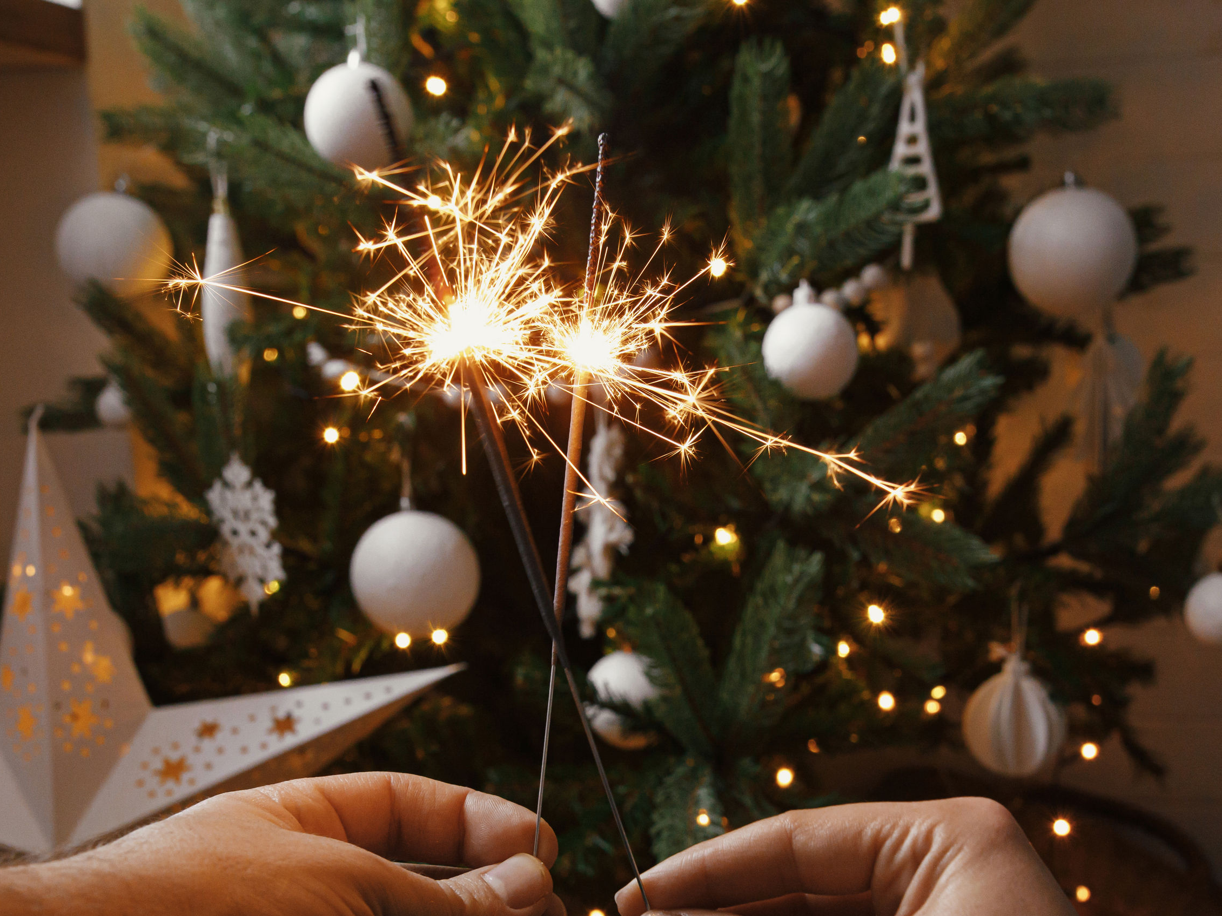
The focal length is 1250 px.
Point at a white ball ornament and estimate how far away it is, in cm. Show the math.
Position in the image: (1073, 250)
Endpoints: (1043, 310), (1100, 192)
Size in the image = √((1100 − 1043)² + (310 − 192)²) = 131 px
Physical size ≈ 6.4 cm
Depth = focal length × physical size / size in the image = 1250 × 6.4 / 131 = 61.1 cm
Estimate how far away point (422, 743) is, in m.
0.642
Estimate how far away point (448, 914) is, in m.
0.396
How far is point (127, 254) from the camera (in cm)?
69.7
